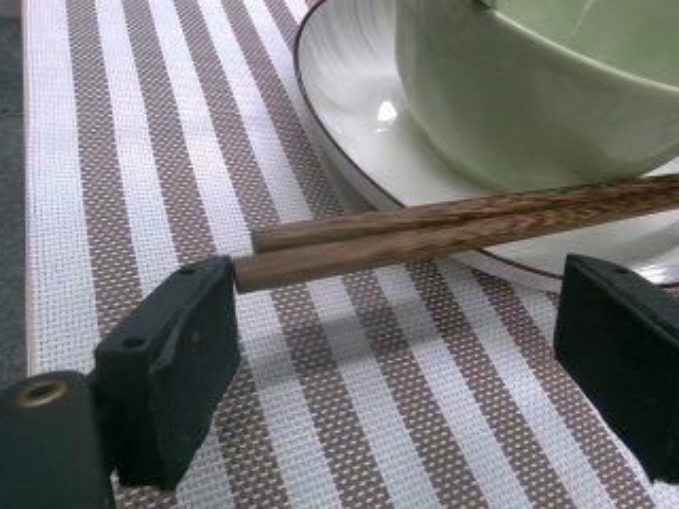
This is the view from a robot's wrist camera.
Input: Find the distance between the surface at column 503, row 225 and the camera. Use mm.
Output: 111
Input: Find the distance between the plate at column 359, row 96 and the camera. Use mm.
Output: 192
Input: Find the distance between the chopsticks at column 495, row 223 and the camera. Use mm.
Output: 108
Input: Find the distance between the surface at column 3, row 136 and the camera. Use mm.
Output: 997
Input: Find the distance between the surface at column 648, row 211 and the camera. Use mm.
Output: 142
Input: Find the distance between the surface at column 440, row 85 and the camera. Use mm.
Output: 136
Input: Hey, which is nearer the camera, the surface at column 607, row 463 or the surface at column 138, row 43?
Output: surface at column 607, row 463
